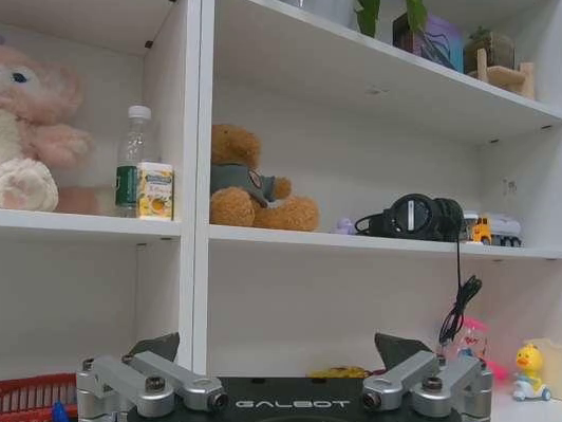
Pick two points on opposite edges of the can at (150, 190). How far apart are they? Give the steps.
Real size ≈ 4.6 cm
Edge pixels: (136, 190), (172, 190)
Size in the image = 172 - 136 = 36 px
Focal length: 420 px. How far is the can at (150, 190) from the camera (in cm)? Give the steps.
Depth = focal length * real size / size in the image = 420 * 4.6 / 36 = 53.7 cm
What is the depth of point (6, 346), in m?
0.626
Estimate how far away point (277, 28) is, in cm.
65.2
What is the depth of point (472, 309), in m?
1.176
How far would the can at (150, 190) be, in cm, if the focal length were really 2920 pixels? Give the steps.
Depth = focal length * real size / size in the image = 2920 * 4.6 / 36 = 373.1 cm
